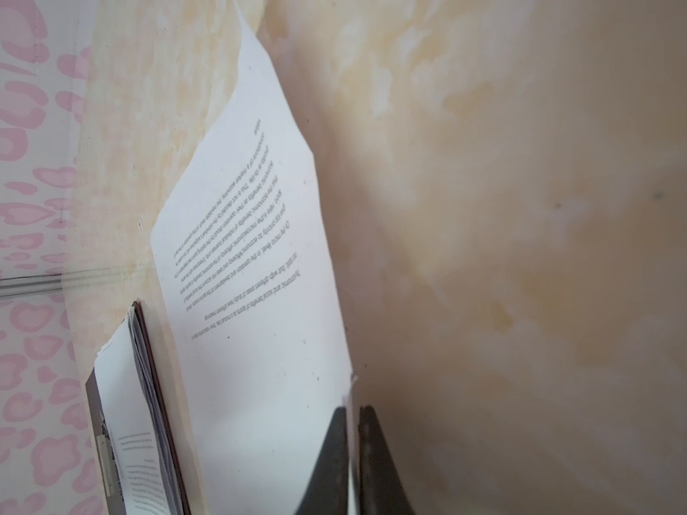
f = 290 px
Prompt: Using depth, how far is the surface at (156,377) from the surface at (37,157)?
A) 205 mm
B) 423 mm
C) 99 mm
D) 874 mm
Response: B)

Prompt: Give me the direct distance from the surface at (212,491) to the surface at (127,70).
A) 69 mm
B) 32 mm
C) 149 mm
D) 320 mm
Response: D)

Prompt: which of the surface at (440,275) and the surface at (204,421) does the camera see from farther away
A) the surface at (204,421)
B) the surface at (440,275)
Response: A)

